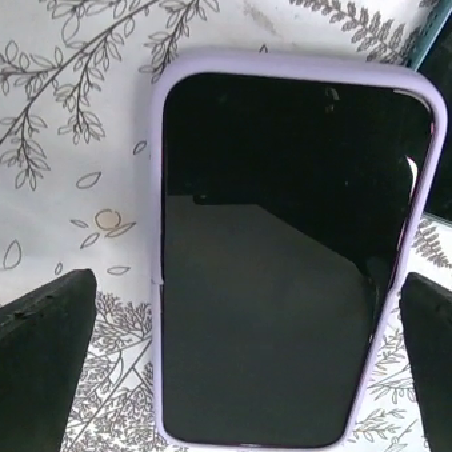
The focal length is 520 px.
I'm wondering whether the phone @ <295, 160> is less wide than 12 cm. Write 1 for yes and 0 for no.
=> 1
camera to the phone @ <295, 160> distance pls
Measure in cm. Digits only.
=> 14
